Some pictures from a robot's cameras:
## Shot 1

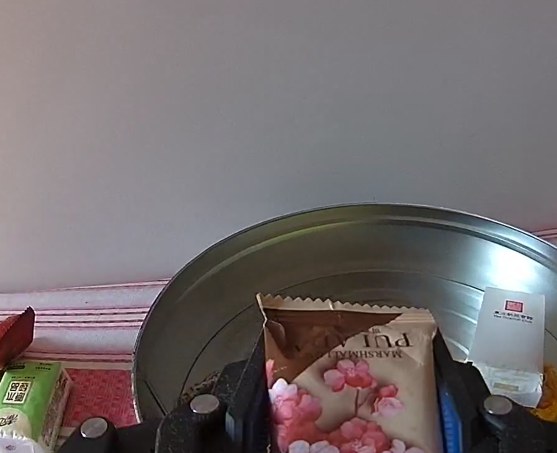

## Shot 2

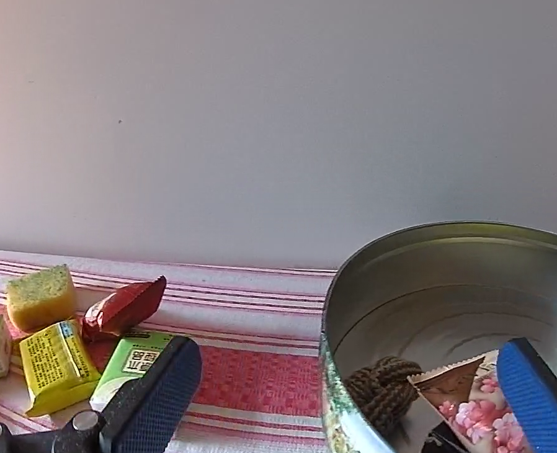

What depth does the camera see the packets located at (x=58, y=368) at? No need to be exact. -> Approximately 9 inches.
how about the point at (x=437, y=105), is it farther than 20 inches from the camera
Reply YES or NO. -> NO
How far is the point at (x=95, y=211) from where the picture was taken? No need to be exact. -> Around 15 inches.
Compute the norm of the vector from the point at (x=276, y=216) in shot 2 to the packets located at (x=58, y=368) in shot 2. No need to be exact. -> approx 9 inches
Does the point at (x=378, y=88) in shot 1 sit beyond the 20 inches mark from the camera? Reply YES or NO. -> NO
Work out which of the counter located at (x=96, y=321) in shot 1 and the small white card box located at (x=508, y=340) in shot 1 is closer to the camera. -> The nearer one is the small white card box.
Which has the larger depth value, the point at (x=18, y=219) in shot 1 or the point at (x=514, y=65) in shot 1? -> It's the point at (x=18, y=219) in shot 1.
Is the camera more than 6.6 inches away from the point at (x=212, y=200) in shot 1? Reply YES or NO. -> YES
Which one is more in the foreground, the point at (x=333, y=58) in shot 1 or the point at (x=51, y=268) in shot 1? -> The closer one is the point at (x=333, y=58) in shot 1.
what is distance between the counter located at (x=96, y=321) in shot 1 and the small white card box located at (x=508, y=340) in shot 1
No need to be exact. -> About 13 inches.
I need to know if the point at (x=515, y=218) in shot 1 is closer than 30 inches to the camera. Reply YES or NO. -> YES
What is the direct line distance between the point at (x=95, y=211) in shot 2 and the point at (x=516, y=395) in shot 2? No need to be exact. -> 16 inches or so.
